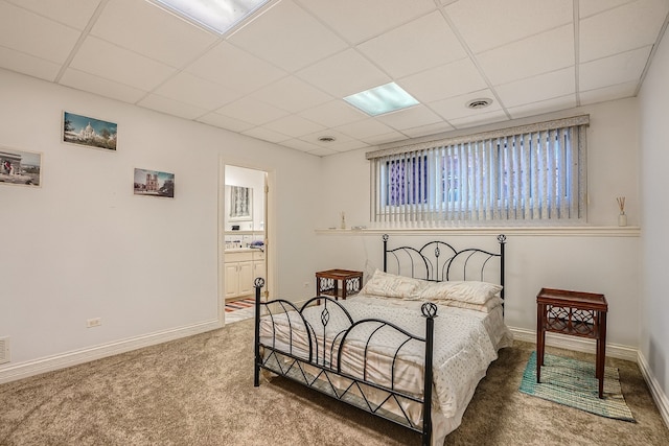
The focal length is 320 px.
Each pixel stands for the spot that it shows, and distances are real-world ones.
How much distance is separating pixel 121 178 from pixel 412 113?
10.7 feet

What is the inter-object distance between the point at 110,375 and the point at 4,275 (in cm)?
123

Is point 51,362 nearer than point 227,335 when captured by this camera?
Yes

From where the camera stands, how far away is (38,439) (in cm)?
198

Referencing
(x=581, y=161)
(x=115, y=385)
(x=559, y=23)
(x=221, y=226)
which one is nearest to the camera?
(x=559, y=23)

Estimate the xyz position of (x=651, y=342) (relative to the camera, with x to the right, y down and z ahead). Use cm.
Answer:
(257, 97, 257)

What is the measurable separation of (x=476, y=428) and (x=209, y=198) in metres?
3.68

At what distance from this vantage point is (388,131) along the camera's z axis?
4332mm

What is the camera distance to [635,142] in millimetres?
3176

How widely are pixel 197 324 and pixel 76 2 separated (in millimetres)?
3324

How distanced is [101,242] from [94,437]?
74.1 inches

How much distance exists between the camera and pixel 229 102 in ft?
11.1

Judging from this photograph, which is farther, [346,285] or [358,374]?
[346,285]

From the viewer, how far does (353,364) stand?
2127mm

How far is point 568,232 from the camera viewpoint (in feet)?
11.2

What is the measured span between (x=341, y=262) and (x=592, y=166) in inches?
139

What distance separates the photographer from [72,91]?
3.05m

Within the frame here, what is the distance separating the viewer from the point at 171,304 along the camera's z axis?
376 centimetres

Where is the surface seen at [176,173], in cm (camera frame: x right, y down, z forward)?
(-191, -59, 382)

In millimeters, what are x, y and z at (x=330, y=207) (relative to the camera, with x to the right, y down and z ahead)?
(-66, -281, 5688)

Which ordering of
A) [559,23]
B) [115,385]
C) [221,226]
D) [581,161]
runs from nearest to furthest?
[559,23] < [115,385] < [581,161] < [221,226]

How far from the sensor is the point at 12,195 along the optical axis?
275 centimetres

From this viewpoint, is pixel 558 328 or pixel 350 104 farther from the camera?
pixel 350 104
